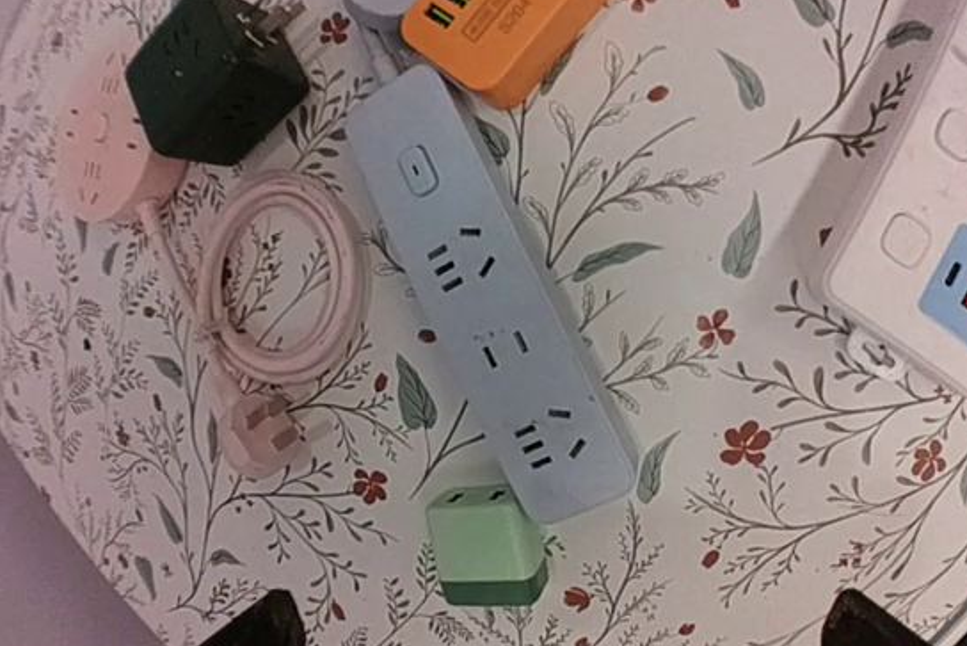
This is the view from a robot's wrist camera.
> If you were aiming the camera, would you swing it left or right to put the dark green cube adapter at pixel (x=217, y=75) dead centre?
Left
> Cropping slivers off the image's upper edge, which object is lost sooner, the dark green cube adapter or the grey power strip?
The dark green cube adapter
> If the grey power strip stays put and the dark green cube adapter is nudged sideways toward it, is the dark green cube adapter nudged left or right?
Right
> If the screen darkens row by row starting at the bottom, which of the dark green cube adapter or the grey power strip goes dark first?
The grey power strip
